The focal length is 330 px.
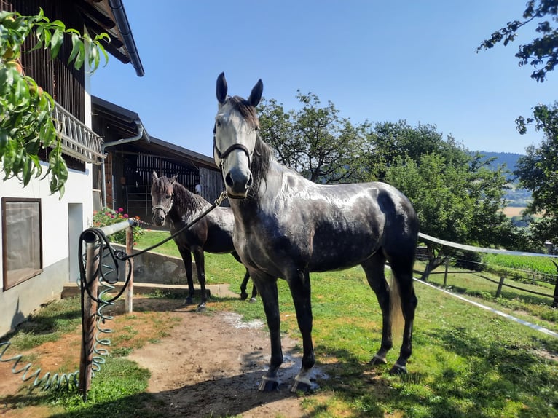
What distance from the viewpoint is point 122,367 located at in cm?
330

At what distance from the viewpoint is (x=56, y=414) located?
246cm

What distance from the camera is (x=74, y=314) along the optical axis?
4844 mm

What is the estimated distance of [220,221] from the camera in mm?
6254

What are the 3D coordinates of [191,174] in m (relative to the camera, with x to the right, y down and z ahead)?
(-4.60, -1.81, 17.09)

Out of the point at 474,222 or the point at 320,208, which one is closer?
the point at 320,208

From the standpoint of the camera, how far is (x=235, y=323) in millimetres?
4914

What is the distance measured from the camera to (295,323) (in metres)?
4.82

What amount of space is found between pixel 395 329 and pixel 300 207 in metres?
1.91

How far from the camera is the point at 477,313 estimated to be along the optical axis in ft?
21.7

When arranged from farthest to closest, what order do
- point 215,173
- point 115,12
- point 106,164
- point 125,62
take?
point 215,173 > point 106,164 > point 125,62 > point 115,12

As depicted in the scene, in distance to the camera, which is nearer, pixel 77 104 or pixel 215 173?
pixel 77 104

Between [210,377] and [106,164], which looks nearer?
[210,377]

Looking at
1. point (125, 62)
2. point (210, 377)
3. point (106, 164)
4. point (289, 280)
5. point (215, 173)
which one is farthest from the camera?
point (215, 173)

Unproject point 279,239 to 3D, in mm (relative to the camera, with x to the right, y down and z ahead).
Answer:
(3, 243, 2625)

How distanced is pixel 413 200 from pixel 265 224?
59.2 ft

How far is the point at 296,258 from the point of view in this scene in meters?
2.68

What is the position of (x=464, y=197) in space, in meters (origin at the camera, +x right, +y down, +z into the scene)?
(10.55, -0.64, 18.56)

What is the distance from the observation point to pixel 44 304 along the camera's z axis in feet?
16.7

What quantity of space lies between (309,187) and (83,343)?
2354 mm

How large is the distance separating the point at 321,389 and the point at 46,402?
227 centimetres

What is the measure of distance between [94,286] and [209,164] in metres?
13.0

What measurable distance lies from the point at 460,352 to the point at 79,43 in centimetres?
460
